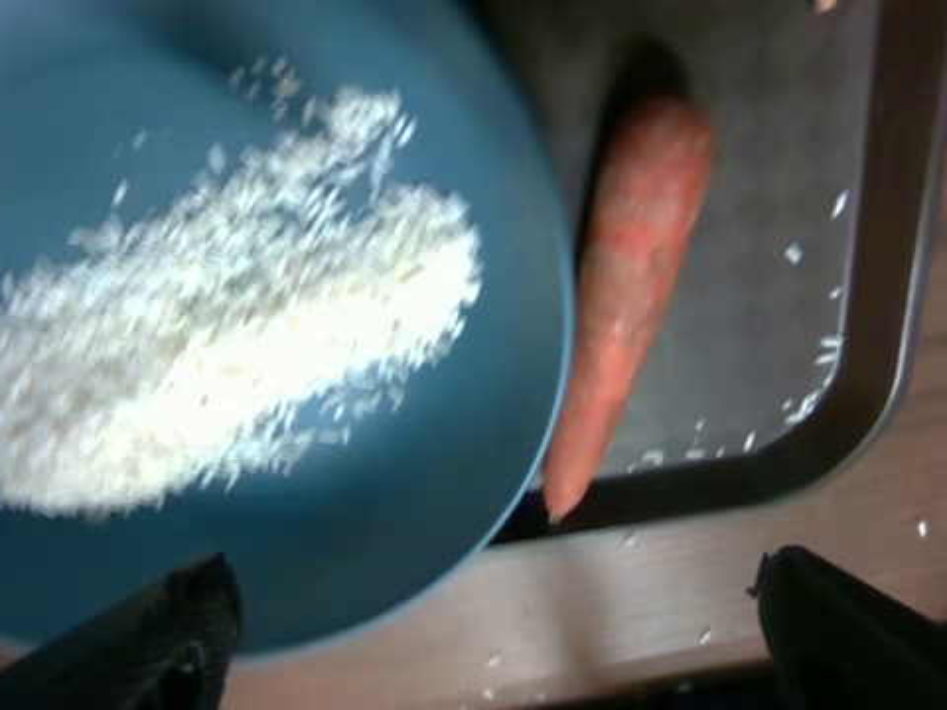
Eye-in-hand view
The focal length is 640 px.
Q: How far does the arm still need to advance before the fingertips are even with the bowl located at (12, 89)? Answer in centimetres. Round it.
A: 9 centimetres
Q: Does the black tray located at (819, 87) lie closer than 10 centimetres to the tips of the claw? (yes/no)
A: No
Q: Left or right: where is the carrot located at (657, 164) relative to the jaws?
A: Right
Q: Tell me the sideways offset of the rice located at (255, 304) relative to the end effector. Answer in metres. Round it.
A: 0.06 metres to the left
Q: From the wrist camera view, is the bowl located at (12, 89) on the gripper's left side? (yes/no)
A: Yes
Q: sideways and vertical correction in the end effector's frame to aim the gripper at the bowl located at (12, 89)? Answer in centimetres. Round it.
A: 11 centimetres to the left, 6 centimetres up
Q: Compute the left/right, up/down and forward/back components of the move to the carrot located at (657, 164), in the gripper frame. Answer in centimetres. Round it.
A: 4 centimetres to the right, 5 centimetres up, 8 centimetres forward
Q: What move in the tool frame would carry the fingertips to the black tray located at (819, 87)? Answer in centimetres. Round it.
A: 8 centimetres to the right, 6 centimetres up, 11 centimetres forward
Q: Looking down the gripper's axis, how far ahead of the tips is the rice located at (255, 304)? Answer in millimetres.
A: 90 millimetres
